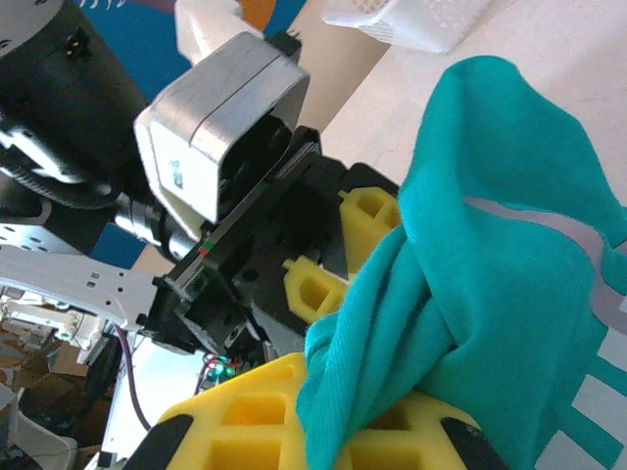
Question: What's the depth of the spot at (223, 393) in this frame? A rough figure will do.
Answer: Looking through the camera, the spot at (223, 393) is about 0.07 m away.

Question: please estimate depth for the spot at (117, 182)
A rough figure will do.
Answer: The estimated depth of the spot at (117, 182) from the camera is 0.19 m.

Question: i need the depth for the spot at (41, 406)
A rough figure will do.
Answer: The z-distance from the camera to the spot at (41, 406) is 2.34 m.

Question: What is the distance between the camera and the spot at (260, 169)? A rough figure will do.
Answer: The spot at (260, 169) lies at roughly 0.15 m from the camera.

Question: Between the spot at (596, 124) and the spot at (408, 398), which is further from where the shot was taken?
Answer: Comparing the spot at (596, 124) and the spot at (408, 398), the more distant object is the spot at (596, 124).

